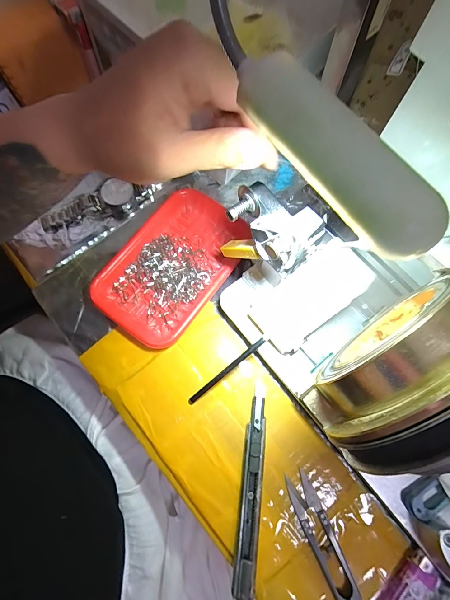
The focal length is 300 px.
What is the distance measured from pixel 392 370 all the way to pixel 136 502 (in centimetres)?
31.3

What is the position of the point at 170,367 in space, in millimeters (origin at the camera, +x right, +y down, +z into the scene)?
(-53, 65, 286)

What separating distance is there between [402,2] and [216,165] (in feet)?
0.94

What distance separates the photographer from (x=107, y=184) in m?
0.36

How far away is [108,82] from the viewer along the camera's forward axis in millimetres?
165

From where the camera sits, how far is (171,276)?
319 millimetres

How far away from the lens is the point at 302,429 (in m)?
0.28

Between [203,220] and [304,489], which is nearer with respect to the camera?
[304,489]

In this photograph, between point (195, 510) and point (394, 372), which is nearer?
point (394, 372)

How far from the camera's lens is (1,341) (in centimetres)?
39.3

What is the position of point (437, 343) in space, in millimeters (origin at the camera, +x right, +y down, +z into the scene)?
(80, 16, 111)

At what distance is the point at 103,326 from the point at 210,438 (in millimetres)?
156

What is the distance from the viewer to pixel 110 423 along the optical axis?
0.33m

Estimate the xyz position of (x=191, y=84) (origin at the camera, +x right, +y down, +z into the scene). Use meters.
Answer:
(-0.018, -0.113, 0.156)

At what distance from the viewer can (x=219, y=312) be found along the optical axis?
1.028ft

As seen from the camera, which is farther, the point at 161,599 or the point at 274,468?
the point at 161,599

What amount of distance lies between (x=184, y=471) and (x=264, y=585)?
4.21 inches

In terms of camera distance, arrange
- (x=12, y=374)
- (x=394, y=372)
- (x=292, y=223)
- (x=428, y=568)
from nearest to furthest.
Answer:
(x=394, y=372) → (x=292, y=223) → (x=428, y=568) → (x=12, y=374)

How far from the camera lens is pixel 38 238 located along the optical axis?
354 mm

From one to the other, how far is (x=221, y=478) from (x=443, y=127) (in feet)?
1.05

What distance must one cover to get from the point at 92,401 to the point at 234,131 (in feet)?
1.02

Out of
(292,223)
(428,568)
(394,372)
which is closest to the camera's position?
(394,372)

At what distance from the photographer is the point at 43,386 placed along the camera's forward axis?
35.6 cm
